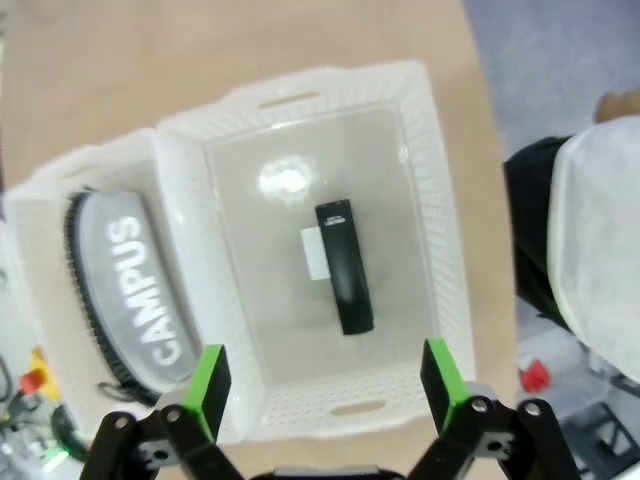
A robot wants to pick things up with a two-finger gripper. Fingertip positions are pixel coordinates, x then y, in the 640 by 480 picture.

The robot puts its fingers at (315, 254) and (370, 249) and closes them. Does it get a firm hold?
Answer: Yes

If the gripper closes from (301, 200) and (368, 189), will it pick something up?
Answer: No

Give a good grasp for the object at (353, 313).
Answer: [[317, 268], [373, 256]]

